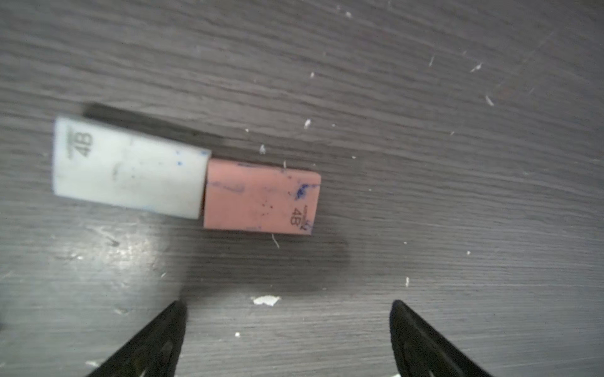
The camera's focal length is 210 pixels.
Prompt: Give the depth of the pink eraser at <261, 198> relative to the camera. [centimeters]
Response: Approximately 8 cm.

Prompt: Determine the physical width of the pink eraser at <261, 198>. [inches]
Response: 1 in

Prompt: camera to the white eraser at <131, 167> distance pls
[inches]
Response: It's 3 in away.

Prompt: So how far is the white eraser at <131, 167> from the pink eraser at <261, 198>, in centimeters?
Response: About 5 cm.

